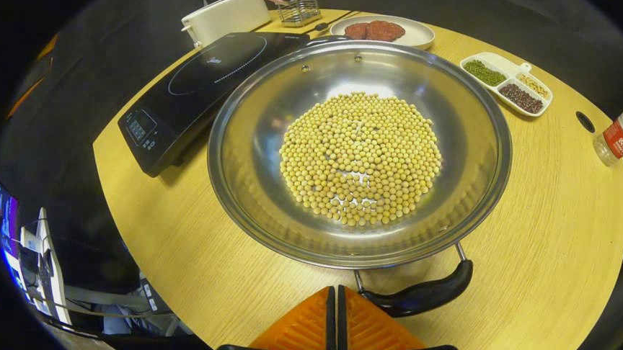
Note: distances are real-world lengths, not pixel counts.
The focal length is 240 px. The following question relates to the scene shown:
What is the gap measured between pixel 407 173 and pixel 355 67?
15.7 cm

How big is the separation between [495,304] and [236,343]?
0.25 metres

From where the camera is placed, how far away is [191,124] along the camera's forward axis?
0.26m

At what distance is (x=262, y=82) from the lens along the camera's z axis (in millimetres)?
231

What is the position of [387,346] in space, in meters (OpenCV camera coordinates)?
(0.029, 0.081, 0.067)

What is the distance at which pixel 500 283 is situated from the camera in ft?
0.45

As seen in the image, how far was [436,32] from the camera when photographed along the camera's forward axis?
0.37m

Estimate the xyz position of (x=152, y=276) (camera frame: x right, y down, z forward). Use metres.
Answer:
(-0.212, 0.139, 0.218)

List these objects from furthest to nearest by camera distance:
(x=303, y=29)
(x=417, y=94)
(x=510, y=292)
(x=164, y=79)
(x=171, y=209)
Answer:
(x=303, y=29) > (x=164, y=79) > (x=171, y=209) > (x=417, y=94) > (x=510, y=292)

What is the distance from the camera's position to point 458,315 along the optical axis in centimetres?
13.5

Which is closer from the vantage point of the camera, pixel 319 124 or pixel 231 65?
pixel 319 124

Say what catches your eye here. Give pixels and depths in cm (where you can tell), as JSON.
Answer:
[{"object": "induction cooktop", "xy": [207, 84], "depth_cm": 30.4}, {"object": "wooden table", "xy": [546, 232]}]

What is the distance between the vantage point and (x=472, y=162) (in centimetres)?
16.6

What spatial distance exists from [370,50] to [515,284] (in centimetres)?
32.4

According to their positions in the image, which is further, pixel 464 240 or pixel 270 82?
pixel 270 82

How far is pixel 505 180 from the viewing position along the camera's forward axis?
118 mm

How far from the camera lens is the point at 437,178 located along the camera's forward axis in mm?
193

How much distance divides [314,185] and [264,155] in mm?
61
